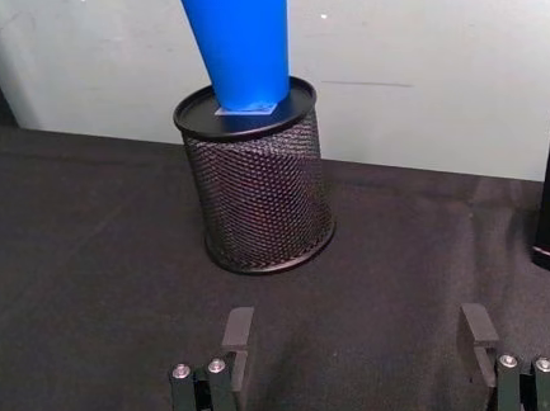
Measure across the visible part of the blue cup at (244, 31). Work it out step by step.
Real size ≈ 5.1 cm
Endpoints: (194, 35), (287, 28)
Size in pixels = √((287 − 194)² + (35 − 28)²) = 93 px
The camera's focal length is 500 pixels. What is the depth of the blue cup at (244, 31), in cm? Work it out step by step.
Depth = focal length × real size ÷ size in pixels = 500 × 5.1 ÷ 93 = 27.4 cm
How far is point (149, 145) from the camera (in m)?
0.472
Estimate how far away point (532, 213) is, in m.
0.324
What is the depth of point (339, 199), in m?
0.364
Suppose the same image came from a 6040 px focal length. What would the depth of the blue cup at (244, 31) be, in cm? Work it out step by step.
Depth = focal length × real size ÷ size in pixels = 6040 × 5.1 ÷ 93 = 331.2 cm
